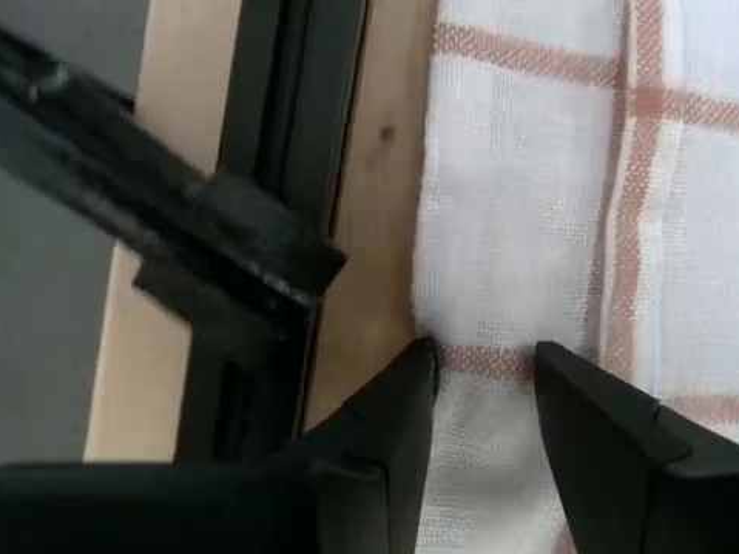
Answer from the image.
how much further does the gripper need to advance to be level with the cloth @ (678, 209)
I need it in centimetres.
Roughly 1.3 centimetres.
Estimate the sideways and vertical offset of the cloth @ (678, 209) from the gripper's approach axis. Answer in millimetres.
Right 42 millimetres and up 33 millimetres.
